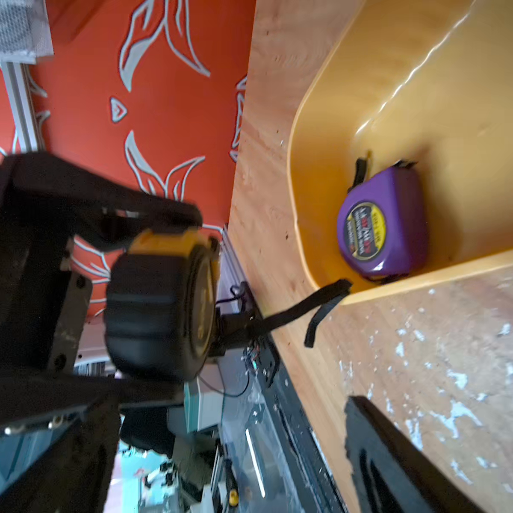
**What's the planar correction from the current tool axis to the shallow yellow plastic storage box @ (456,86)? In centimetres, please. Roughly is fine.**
14cm right; 9cm up

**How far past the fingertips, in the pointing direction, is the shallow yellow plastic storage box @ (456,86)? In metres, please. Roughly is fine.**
about 0.15m

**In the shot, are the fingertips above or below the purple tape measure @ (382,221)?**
below

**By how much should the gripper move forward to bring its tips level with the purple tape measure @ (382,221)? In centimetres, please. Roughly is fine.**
about 13cm

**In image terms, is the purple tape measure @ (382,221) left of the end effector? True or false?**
false

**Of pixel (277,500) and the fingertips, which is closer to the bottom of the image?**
pixel (277,500)

